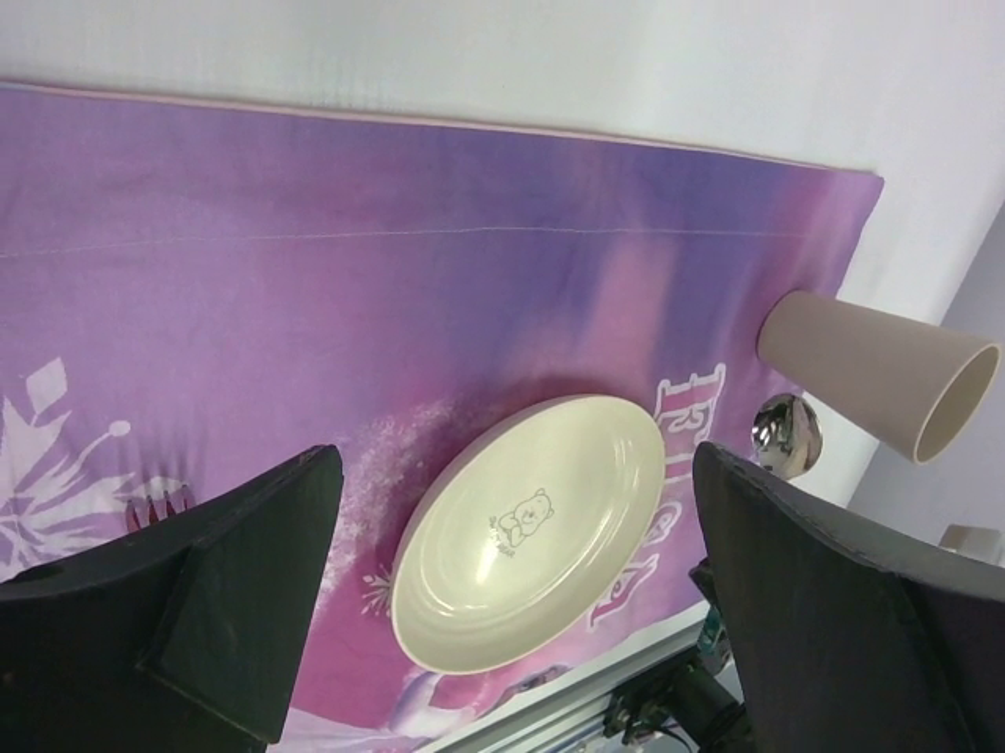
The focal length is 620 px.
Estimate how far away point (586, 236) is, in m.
0.308
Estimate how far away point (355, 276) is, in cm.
24.9
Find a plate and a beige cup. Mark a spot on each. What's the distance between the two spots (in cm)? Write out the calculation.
Plate: pixel (528, 526), depth: about 38.6 cm
Beige cup: pixel (905, 377), depth: about 36.4 cm
Difference in the image plane: about 24.4 cm
Depth difference = 38.6 - 36.4 = 2.2 cm
Distance = sqrt(difference in the image plane^2 + depth difference^2) = sqrt(24.4^2 + 2.2^2) = 24.5 cm
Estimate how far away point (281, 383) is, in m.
0.253
